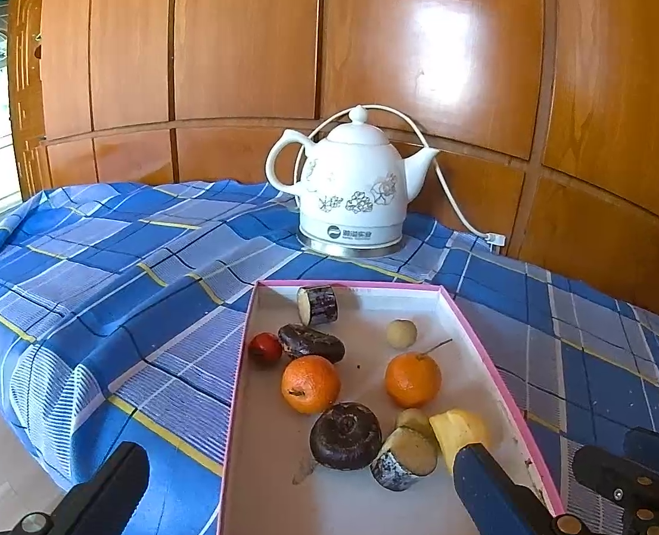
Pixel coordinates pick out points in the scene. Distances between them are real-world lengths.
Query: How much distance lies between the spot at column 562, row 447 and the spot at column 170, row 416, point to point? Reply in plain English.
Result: My estimate is 0.301 m.
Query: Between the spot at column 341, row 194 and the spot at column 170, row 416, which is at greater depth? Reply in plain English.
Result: That's the spot at column 341, row 194.
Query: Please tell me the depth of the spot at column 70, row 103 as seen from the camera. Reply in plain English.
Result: It's roughly 0.907 m from the lens.
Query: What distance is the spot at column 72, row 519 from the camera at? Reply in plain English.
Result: It's roughly 0.051 m from the lens.
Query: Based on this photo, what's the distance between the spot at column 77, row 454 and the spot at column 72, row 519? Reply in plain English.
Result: Straight line: 0.193 m.
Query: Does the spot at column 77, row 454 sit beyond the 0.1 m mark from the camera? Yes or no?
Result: yes
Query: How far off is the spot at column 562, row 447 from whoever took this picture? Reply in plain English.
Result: Depth: 0.220 m.
